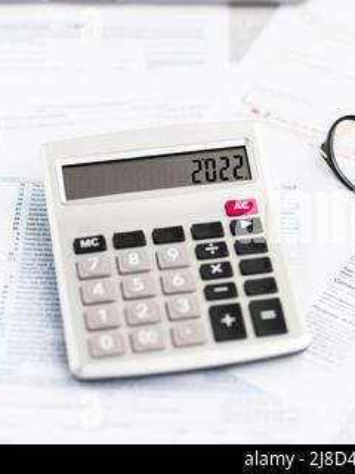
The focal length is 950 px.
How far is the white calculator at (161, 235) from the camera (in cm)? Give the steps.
Edge pixels: (159, 126), (193, 371)
Actual size ≈ 16.3 cm
Size in the image = √((193 − 159)² + (371 − 126)²) = 247 px
Distance = focal length × actual size / size in the image = 950 × 16.3 / 247 = 62.7 cm
